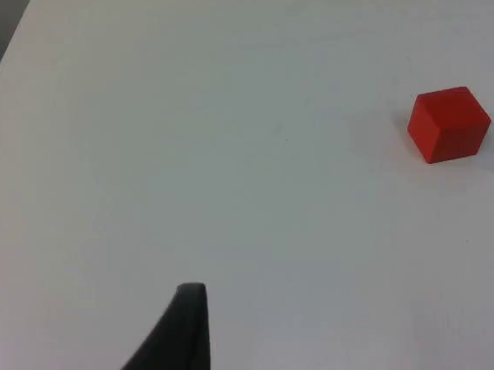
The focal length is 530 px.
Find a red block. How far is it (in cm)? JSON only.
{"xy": [448, 123], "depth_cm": 47.3}
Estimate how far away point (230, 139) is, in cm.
54.6
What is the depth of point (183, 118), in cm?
57.0
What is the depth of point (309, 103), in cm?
57.6
